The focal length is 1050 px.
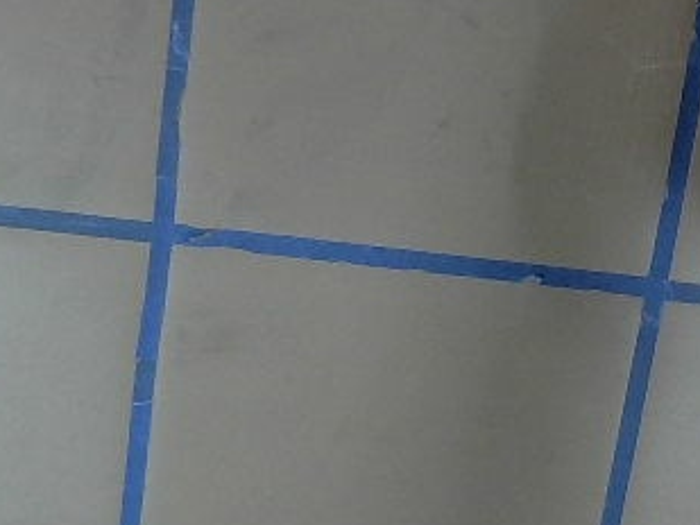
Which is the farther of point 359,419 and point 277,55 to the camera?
point 359,419

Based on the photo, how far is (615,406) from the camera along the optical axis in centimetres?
53.4

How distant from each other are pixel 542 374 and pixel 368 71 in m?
0.171

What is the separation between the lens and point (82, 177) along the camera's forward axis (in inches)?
18.79

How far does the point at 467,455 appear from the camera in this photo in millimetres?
532

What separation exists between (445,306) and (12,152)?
21.6 centimetres

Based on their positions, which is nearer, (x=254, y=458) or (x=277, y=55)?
(x=277, y=55)

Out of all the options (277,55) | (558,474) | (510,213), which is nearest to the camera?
(277,55)

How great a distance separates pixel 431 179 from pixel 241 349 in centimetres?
12.1

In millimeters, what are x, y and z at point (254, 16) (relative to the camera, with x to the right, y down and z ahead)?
(-43, -111, 469)

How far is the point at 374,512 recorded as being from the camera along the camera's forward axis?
1.749ft

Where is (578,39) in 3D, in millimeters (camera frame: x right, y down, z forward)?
(105, -103, 488)

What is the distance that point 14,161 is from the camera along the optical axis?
472mm

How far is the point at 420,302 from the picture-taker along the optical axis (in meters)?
0.510

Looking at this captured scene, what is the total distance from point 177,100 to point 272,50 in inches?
1.93

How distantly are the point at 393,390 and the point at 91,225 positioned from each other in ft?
0.542

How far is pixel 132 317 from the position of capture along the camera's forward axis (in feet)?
1.627

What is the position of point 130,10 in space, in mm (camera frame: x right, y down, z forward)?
(-98, -113, 462)

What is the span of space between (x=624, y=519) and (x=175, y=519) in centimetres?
22.4

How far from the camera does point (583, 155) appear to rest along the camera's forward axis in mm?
501

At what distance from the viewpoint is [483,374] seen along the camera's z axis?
1.713ft

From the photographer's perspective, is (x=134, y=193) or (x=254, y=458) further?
(x=254, y=458)

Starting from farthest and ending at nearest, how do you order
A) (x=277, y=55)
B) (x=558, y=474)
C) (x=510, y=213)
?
(x=558, y=474) > (x=510, y=213) > (x=277, y=55)
